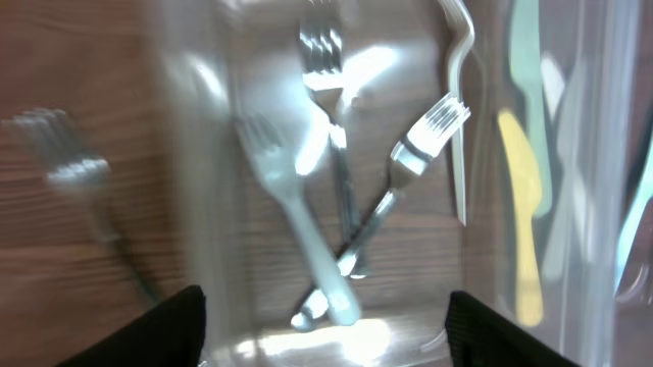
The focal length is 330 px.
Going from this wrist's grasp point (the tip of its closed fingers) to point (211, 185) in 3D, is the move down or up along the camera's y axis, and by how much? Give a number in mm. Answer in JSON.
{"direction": "up", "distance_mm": 34}

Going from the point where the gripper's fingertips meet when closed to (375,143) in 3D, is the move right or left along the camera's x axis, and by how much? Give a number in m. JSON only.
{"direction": "right", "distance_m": 0.034}

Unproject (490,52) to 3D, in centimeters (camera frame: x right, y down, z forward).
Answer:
(11.4, -9.3, 23.2)

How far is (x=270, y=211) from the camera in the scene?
0.224 m

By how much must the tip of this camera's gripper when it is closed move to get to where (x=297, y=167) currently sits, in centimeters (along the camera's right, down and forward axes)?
(-2.0, -4.5, 12.7)

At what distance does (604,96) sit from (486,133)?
107mm

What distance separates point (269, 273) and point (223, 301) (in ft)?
0.119

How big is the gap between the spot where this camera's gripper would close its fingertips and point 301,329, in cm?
16.5

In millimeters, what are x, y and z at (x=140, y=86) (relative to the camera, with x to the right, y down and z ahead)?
(-112, -59, 197)

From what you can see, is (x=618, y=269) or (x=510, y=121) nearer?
(x=510, y=121)

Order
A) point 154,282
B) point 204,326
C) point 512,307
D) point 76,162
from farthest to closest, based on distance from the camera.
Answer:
1. point 512,307
2. point 154,282
3. point 76,162
4. point 204,326

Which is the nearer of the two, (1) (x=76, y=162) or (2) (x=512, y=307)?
(1) (x=76, y=162)

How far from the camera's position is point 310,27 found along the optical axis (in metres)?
0.209

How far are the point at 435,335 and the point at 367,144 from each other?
16.4cm

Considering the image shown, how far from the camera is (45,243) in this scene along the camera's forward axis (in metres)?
0.201

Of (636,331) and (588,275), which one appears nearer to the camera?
(588,275)

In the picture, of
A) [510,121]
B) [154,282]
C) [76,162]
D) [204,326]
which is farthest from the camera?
[510,121]

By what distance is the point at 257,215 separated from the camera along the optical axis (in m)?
0.223

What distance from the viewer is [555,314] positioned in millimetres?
281

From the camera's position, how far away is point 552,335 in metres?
0.284

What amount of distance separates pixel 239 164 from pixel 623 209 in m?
0.311

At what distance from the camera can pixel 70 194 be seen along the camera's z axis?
0.653ft

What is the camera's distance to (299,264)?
0.233 metres

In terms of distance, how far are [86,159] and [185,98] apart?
0.228 feet

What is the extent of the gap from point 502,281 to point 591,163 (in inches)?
4.68

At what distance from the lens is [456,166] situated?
242mm

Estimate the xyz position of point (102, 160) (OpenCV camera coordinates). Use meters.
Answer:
(-0.137, -0.015, 0.199)
